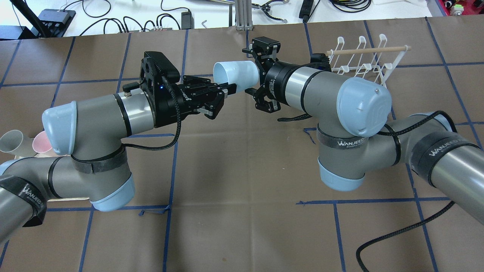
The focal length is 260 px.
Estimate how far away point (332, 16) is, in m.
1.185
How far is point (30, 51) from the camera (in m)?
1.098
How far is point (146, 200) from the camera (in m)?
0.807
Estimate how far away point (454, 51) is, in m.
0.980
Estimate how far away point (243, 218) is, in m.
0.771
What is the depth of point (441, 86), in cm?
91.6
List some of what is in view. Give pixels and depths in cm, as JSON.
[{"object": "aluminium frame post", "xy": [243, 16], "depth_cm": 100.6}, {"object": "black power strip", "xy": [306, 7], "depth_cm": 119.2}, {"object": "red parts bin", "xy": [470, 7], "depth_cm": 114.2}, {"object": "black power adapter", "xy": [187, 20], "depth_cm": 120.5}]
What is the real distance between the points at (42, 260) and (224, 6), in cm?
117.9
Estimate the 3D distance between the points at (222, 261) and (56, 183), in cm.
46.8
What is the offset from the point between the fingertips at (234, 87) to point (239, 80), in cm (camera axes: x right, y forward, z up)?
1.1, 0.1, 1.6
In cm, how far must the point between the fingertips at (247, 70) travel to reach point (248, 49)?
5.3
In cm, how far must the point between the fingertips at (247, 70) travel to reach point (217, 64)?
7.0
